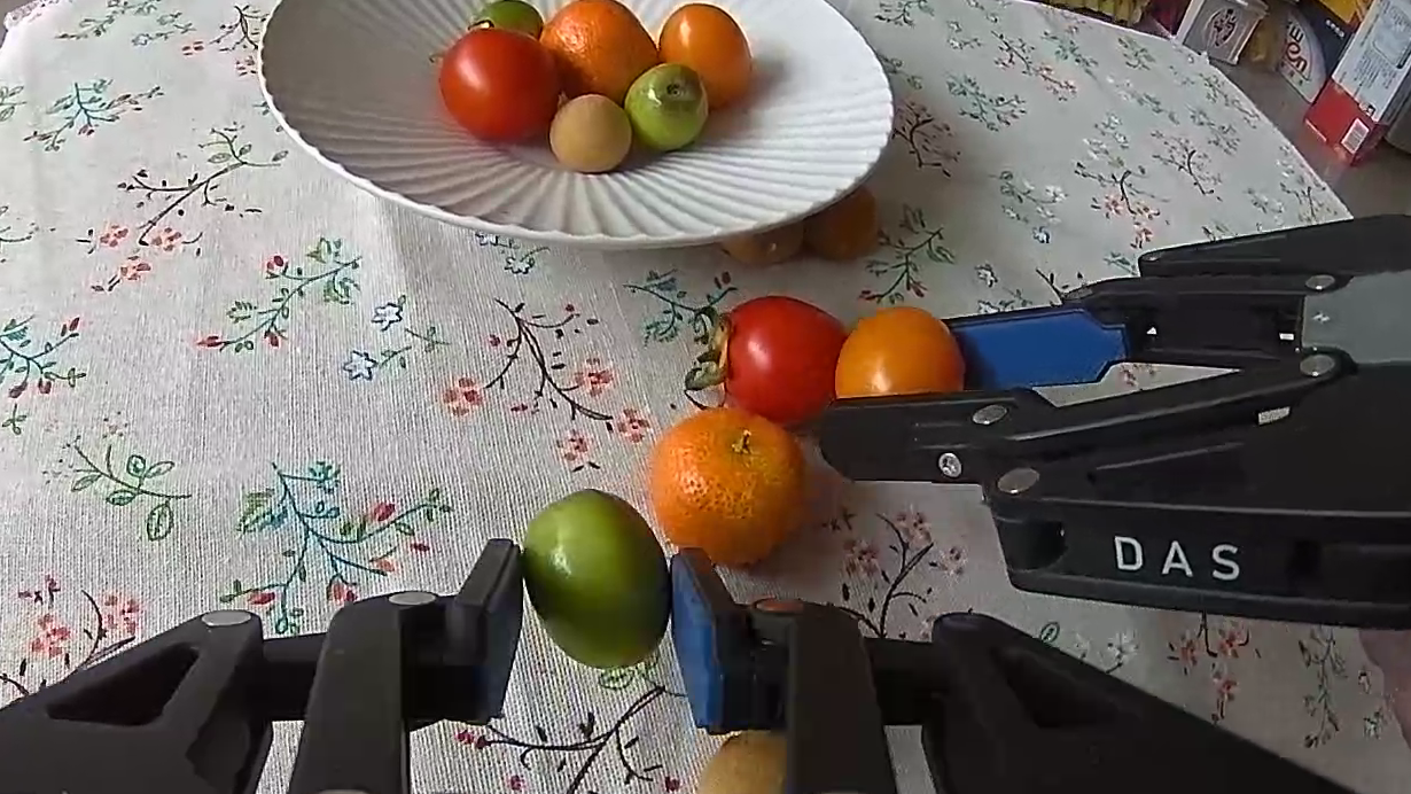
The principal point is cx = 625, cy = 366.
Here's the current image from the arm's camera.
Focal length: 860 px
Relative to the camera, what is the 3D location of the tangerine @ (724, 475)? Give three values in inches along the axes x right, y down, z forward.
(1.1, 0.9, 7.2)
